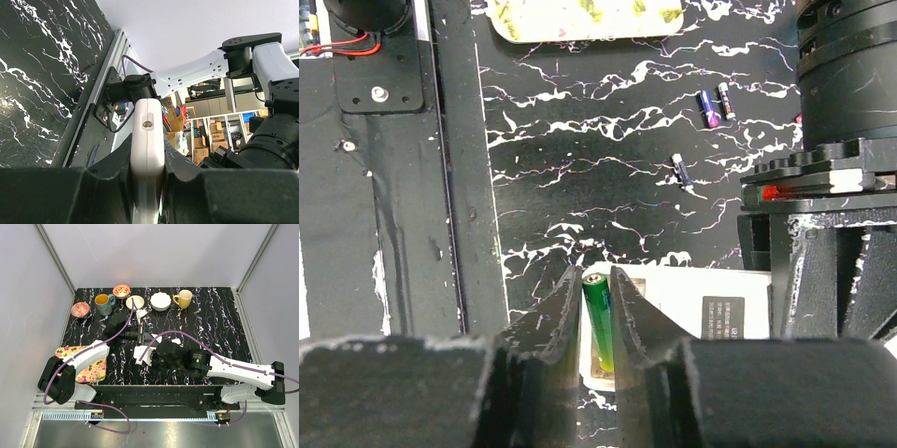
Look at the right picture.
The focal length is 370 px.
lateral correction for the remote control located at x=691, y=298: right
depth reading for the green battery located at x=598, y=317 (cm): 13.9
